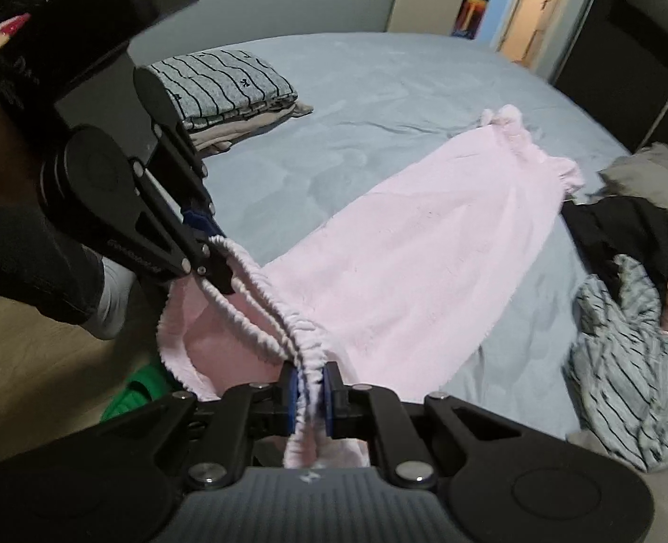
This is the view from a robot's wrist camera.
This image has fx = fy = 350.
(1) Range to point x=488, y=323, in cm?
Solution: 40.5
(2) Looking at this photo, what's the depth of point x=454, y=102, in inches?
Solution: 30.7
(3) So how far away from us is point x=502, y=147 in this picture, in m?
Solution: 0.646
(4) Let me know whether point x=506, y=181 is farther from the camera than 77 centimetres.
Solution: nope
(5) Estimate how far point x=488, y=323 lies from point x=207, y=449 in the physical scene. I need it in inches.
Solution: 16.1
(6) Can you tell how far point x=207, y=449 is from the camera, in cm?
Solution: 6.0
